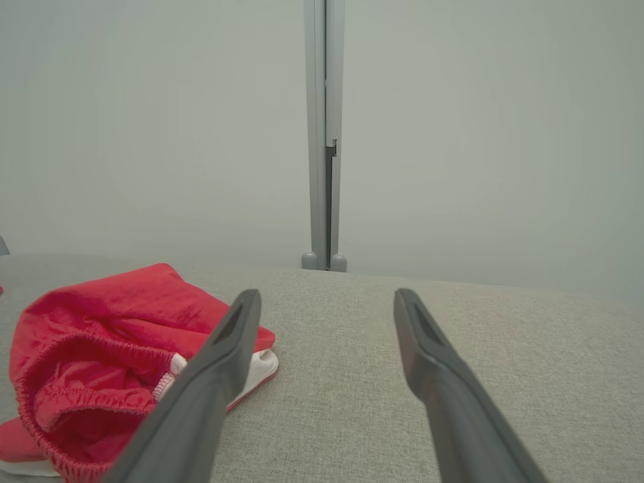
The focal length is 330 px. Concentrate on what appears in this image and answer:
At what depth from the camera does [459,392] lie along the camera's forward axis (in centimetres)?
6.7

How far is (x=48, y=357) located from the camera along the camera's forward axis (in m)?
0.18

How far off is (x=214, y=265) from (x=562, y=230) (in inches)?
27.07

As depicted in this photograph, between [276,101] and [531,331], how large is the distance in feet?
1.99

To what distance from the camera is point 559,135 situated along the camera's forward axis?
61.8 cm

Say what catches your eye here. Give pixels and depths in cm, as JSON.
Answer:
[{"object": "shorts", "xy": [113, 348], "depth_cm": 20.7}]

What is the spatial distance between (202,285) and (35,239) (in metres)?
0.85

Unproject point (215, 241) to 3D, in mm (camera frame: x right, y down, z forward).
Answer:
(-275, 2, 847)

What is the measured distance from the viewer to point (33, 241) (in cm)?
94.2

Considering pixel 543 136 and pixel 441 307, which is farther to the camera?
pixel 543 136

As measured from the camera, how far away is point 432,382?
74 mm

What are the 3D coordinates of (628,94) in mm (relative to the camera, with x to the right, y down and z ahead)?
(530, -255, 572)

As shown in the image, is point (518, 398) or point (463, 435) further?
point (518, 398)

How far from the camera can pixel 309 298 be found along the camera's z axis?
39.9 centimetres

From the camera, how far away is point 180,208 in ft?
2.71

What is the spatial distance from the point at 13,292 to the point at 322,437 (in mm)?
455

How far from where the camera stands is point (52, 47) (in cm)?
71.8

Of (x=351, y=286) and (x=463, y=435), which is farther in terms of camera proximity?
(x=351, y=286)
